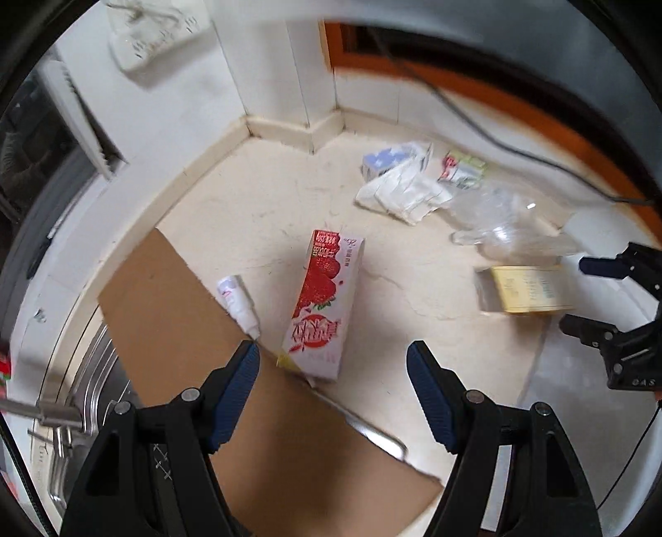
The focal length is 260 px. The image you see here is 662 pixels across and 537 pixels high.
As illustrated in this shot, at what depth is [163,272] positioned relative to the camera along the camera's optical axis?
0.958 ft

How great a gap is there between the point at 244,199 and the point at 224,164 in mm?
118

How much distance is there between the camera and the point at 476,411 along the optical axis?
6.3cm

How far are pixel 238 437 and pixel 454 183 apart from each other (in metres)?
0.394

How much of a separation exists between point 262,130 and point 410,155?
264mm

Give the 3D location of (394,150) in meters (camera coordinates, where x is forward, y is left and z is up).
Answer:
(0.292, -0.083, 0.167)

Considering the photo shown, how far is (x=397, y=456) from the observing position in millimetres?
180

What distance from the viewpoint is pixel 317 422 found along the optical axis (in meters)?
0.198

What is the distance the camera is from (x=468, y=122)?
0.231 metres

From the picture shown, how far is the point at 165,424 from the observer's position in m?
0.060

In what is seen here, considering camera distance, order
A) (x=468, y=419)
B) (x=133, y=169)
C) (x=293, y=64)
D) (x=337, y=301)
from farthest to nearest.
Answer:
(x=133, y=169) > (x=293, y=64) > (x=337, y=301) > (x=468, y=419)

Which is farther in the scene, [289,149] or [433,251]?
[289,149]

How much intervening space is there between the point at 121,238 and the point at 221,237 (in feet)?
0.625

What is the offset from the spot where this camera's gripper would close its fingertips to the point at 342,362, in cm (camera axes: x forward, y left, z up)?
(9.5, -1.2, -4.0)

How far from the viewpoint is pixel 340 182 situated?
0.323m

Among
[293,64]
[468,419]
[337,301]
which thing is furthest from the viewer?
[293,64]

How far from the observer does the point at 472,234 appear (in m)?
0.265

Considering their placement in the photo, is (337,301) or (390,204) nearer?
(337,301)

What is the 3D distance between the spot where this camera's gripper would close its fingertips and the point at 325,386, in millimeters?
105

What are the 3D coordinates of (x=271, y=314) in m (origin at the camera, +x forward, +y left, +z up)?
(0.255, 0.060, -0.035)

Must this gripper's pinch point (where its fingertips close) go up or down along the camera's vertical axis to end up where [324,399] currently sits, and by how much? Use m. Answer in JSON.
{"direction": "down", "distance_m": 0.072}

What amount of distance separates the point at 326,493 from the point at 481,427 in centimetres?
18.7

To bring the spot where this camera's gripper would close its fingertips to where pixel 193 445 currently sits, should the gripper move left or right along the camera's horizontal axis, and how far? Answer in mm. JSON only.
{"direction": "left", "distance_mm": 37}

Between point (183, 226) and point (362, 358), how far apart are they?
1.024 ft

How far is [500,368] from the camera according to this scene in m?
0.199

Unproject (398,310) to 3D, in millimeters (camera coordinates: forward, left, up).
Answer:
(240, -66, -29)
